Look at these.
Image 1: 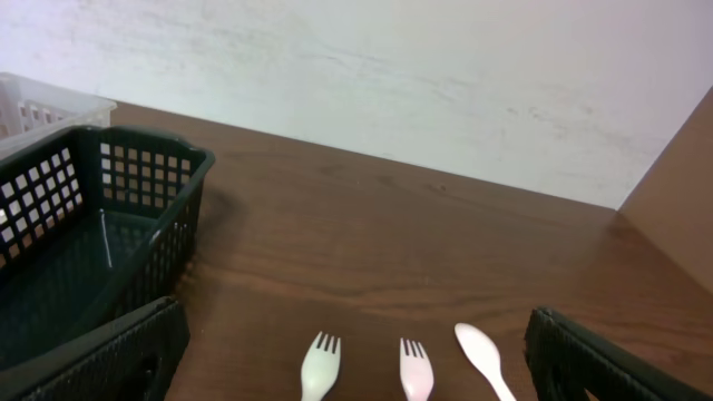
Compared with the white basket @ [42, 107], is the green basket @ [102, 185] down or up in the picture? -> down
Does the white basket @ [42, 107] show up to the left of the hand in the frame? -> yes
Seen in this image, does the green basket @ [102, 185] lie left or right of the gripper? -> left
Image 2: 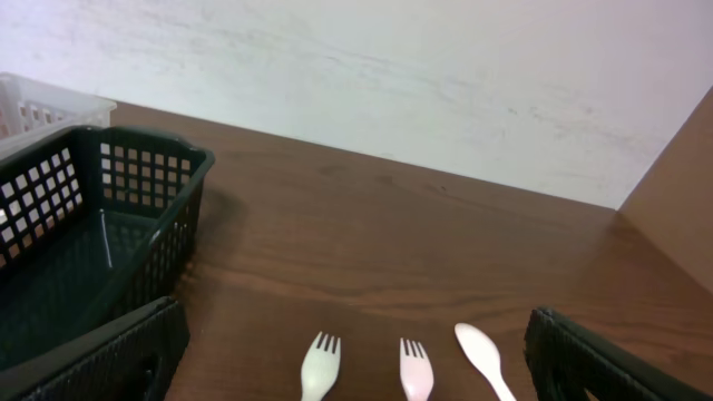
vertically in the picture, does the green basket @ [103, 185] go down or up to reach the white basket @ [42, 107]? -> up
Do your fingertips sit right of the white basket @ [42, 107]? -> yes
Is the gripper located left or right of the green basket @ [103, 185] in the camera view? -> right
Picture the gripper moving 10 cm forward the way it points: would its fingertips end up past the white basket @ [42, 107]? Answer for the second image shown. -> no
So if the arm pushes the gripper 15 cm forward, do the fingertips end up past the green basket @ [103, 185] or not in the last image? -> no
